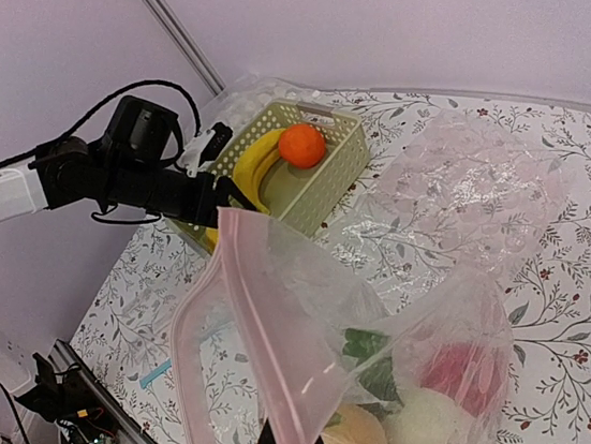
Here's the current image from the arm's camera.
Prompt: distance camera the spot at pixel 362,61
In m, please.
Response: 0.642 meters.

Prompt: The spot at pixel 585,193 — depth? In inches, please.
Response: 14.8 inches.

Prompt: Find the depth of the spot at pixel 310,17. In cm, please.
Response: 60.6 centimeters.

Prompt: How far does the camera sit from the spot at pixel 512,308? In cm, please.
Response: 35.2 centimeters.

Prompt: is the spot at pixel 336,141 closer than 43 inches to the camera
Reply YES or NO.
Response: YES.

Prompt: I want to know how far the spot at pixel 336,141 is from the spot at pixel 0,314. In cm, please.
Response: 73.5 centimeters.

